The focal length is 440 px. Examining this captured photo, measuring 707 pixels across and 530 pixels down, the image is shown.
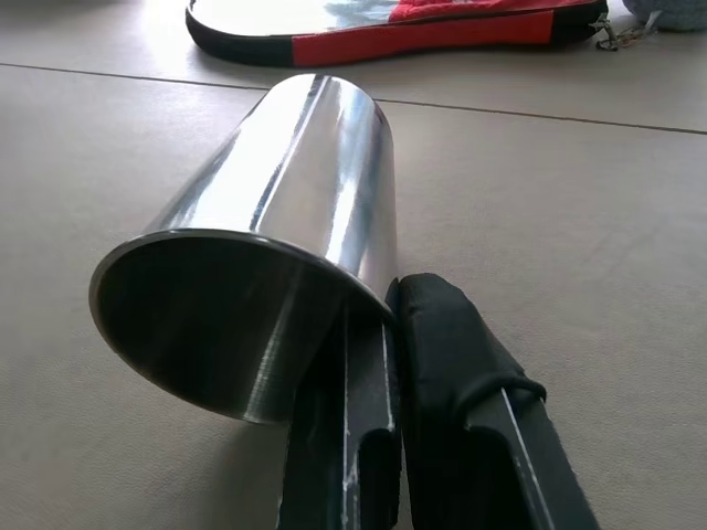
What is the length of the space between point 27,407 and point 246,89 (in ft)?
0.622

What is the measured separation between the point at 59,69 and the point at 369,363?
1.055 ft

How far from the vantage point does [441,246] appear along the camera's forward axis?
0.145 meters

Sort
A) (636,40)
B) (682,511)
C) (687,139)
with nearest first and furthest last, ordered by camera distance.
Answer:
(682,511) → (687,139) → (636,40)

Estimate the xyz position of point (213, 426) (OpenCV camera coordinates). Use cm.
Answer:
(-3.1, 3.8, 10.2)

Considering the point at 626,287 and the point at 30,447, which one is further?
the point at 626,287

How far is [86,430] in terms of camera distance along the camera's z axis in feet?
0.338

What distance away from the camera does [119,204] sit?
6.69 inches

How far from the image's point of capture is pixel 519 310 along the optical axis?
125 mm

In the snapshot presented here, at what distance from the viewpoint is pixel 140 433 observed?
102 millimetres

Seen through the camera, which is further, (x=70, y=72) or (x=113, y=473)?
(x=70, y=72)

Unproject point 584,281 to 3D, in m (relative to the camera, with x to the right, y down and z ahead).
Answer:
(0.073, 0.005, 0.133)

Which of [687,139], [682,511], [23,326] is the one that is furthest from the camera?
[687,139]

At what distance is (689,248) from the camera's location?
0.464ft

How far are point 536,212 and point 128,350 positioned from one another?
0.447ft

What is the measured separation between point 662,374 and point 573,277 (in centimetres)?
3.6

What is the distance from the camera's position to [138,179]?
182 mm

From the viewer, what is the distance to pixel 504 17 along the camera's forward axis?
24.3 centimetres

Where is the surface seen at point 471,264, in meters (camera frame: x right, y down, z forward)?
(0.039, 0.000, 0.139)

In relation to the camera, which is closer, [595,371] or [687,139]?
[595,371]

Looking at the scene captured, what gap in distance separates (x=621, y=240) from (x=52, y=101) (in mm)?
290

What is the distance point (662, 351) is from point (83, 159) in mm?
229

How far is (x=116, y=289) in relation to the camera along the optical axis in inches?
2.80
